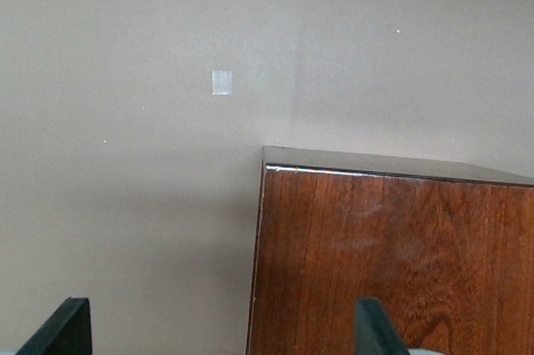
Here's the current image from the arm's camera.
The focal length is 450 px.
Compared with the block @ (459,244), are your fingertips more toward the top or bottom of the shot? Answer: bottom
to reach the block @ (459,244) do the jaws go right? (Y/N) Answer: Y
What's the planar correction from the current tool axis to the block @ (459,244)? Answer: 0.18 m to the right, 0.04 m down
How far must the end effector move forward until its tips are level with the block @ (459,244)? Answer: 0.20 m
